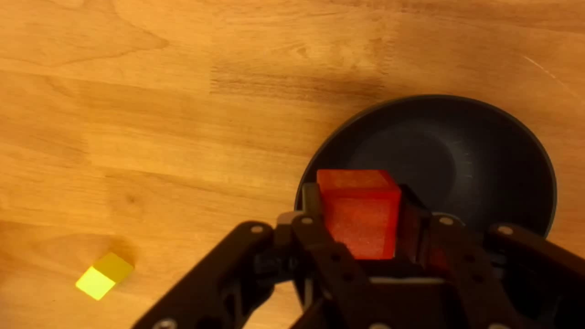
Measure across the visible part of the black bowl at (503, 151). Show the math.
True size ≈ 14.2 cm
Edge pixels: (322, 145), (554, 174)
Apparent size = sqrt((554 - 322)^2 + (174 - 145)^2) = 234 px
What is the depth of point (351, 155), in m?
0.276
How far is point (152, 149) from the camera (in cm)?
29.7
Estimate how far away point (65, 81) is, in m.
0.278
